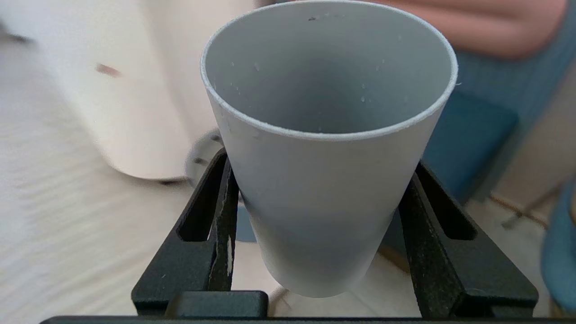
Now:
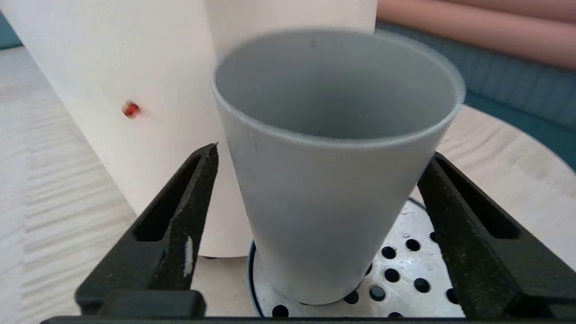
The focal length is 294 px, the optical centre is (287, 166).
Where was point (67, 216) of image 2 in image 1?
[47, 184]
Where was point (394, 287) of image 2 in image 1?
hidden
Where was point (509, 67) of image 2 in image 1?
hidden
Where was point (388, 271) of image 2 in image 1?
hidden
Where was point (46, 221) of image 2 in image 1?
[30, 189]
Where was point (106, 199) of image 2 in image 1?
[79, 169]
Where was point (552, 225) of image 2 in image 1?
hidden
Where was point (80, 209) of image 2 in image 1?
[57, 178]
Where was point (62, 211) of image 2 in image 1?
[42, 181]
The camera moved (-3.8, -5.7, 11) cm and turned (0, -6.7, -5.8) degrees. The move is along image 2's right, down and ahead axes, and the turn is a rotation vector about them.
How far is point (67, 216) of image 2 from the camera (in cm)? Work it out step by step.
Match in image 1: (47, 184)
Lens distortion: small
Corrected for the turn = (47, 184) rotated by (0, 6.7, 5.8) degrees = (99, 162)
Disparity in y = 162 - 216 = -54 px
Pixels from centre = 162 - 166 = -4 px
Depth = (focal length * move down - pixels from centre * move ahead) / disparity = (294 * (-5.7) - (-4) * 11) / (-54) = (-1675.8 - (-44)) / (-54) = -1631.8 / (-54) = 30.2 cm
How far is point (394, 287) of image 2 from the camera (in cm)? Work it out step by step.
Match in image 1: hidden, so can't triangulate
Estimated depth ≈ 16.5 cm
